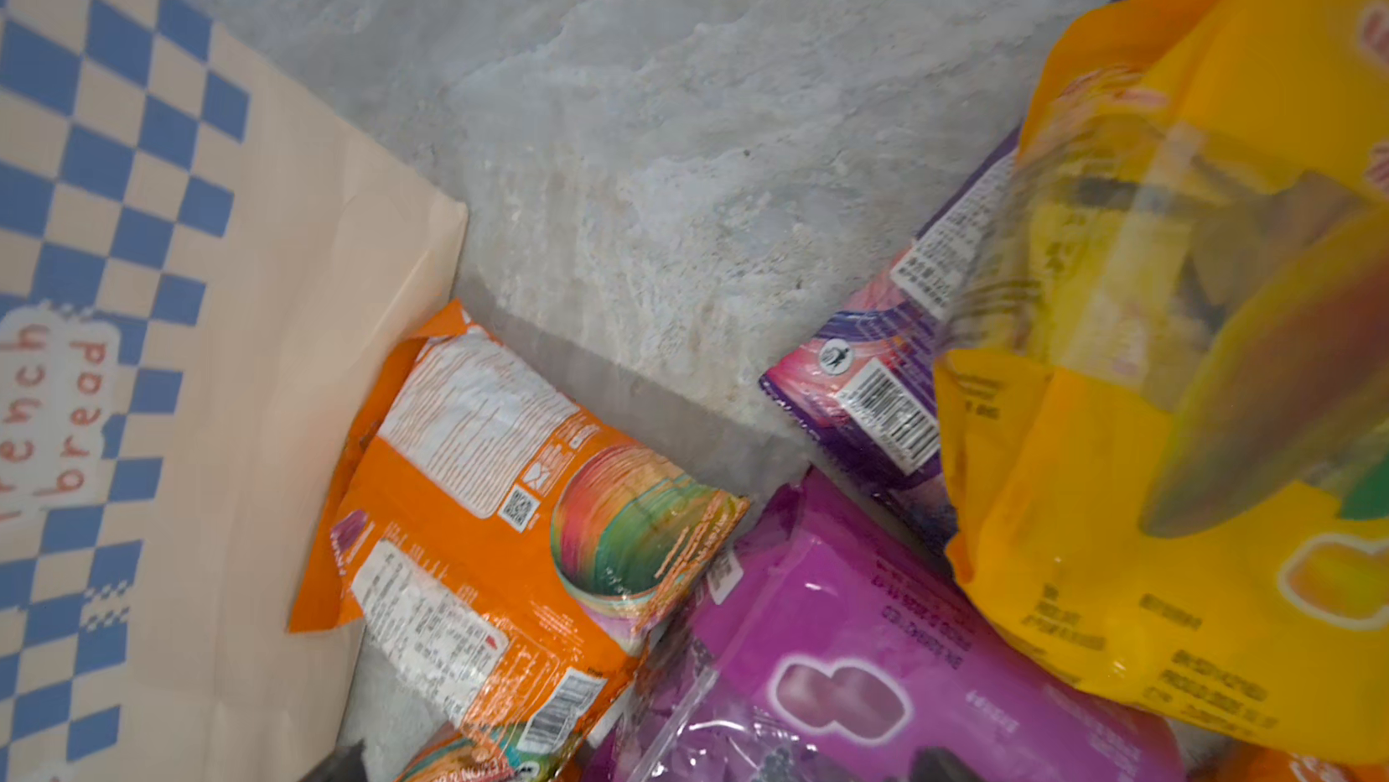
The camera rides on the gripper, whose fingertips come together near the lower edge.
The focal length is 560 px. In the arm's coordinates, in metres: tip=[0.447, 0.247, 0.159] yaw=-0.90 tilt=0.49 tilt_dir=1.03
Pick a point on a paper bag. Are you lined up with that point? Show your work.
Paper bag: pixel (166, 259)
Spot straight below the gripper: (684, 622)
Gap right in the image ≈ -0.118 m
Gap up in the image ≈ 0.095 m
Image right, in the arm's axes = (cos(yaw), sin(yaw)) = (cos(-0.90), sin(-0.90)) = (0.622, -0.783)
Image up, in the arm's axes = (-sin(yaw), cos(yaw)) = (0.783, 0.622)
Move = gap right × image right + gap up × image up = -0.118 × (0.622, -0.783) + 0.095 × (0.783, 0.622) = (0.001, 0.151) m
New position = tip + move = (0.447, 0.247) + (0.001, 0.151) = (0.448, 0.398) m
Length of the move = √(0.001² + 0.151²) = 0.151 m
Lined up (within 0.02 m)? 0.151 ≥ 0.02, so no
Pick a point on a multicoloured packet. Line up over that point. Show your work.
Multicoloured packet: pixel (512, 535)
Spot straight below the gripper: (684, 622)
Gap right in the image ≈ -0.060 m
Gap up in the image ≈ 0.024 m
Image right, in the arm's axes = (cos(yaw), sin(yaw)) = (cos(-0.90), sin(-0.90)) = (0.622, -0.783)
Image up, in the arm's axes = (-sin(yaw), cos(yaw)) = (0.783, 0.622)
Move = gap right × image right + gap up × image up = -0.060 × (0.622, -0.783) + 0.024 × (0.783, 0.622) = (-0.019, 0.062) m
New position = tip + move = (0.447, 0.247) + (-0.019, 0.062) = (0.428, 0.309) m
Length of the move = √((-0.019)² + 0.062²) = 0.065 m
Lined up before the move (within 0.02 m)? 0.065 ≥ 0.02, so no
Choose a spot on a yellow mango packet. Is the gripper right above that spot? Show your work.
Yellow mango packet: pixel (1211, 367)
Spot straight below the gripper: (684, 622)
Gap right in the image ≈ 0.120 m
Gap up in the image ≈ 0.069 m
Image right, in the arm's axes = (cos(yaw), sin(yaw)) = (cos(-0.90), sin(-0.90)) = (0.622, -0.783)
Image up, in the arm's axes = (-sin(yaw), cos(yaw)) = (0.783, 0.622)
Move = gap right × image right + gap up × image up = 0.120 × (0.622, -0.783) + 0.069 × (0.783, 0.622) = (0.129, -0.051) m
New position = tip + move = (0.447, 0.247) + (0.129, -0.051) = (0.576, 0.196) m
Length of the move = √(0.129² + (-0.051)²) = 0.139 m
Lined up (within 0.02 m)? 0.139 ≥ 0.02, so no
